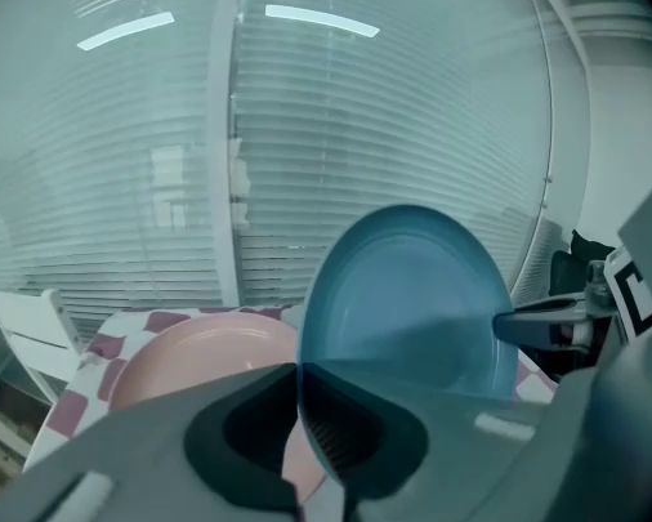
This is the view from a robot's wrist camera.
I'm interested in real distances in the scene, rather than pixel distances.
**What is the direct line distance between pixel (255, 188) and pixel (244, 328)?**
Approximately 21.9cm.

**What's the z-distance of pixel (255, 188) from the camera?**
Looks like 29.1cm.

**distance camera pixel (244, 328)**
Close to 25.2cm.

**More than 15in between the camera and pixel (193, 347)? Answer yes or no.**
No.

